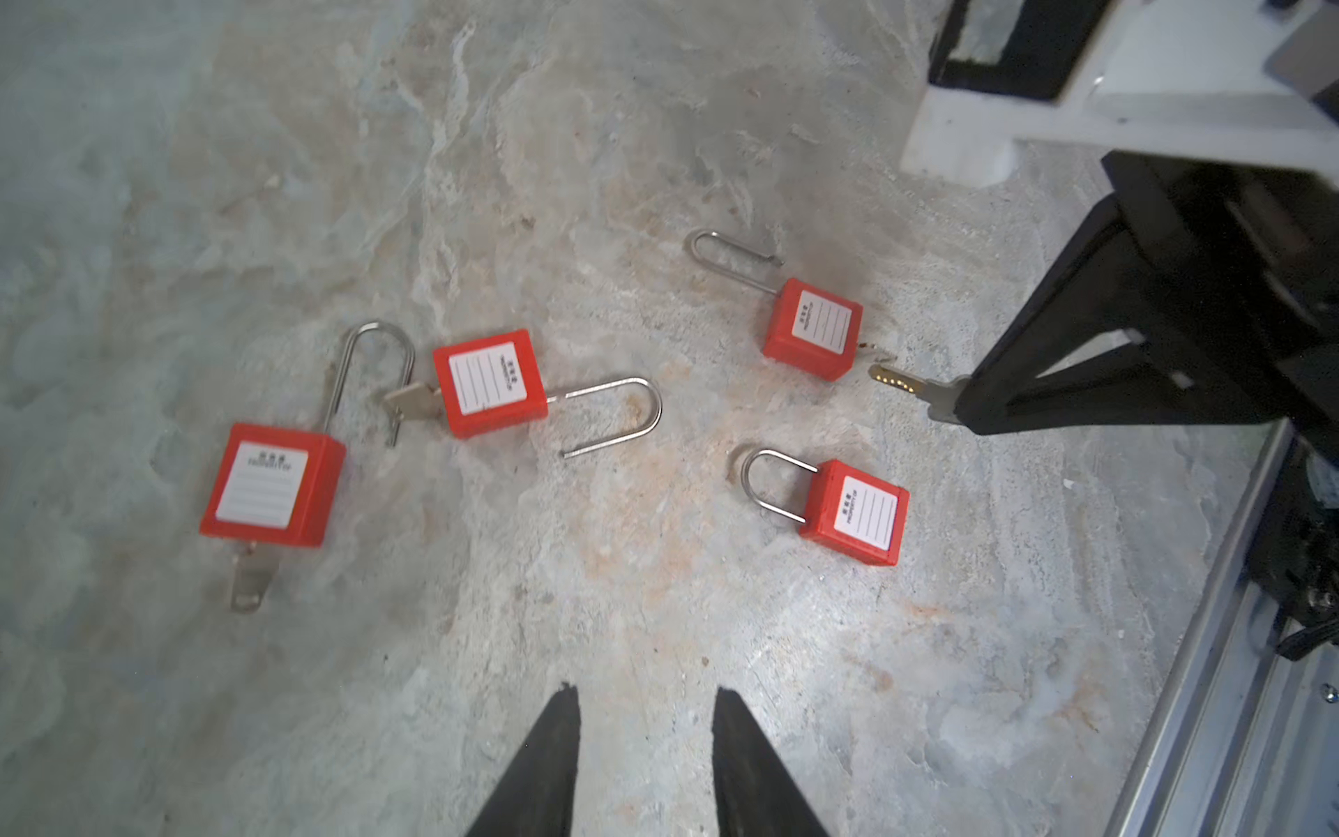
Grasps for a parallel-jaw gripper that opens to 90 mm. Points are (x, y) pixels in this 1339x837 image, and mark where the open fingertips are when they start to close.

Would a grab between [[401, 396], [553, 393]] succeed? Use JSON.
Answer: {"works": false, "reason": "blocked"}

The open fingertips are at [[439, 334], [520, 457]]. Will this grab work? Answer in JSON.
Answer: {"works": true}

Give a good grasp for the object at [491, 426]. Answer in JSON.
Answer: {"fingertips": [[430, 361], [557, 419]]}

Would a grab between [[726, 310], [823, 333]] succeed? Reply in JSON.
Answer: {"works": false, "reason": "finger_hits_object"}

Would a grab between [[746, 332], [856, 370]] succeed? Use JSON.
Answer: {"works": true}

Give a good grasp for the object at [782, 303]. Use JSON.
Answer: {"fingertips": [[787, 400], [806, 268]]}

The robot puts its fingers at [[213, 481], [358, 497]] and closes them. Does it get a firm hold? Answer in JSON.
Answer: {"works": true}

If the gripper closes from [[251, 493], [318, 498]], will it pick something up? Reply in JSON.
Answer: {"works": false, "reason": "too_narrow"}

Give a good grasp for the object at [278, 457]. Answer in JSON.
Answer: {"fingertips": [[193, 488], [372, 504]]}

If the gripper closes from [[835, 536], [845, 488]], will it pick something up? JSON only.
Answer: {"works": false, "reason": "too_narrow"}

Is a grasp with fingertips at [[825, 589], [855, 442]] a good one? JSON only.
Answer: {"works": true}

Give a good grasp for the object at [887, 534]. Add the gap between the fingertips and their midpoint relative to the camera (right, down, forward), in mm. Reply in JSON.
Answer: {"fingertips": [[827, 571], [852, 456]], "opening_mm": 61, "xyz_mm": [105, 34, 252]}

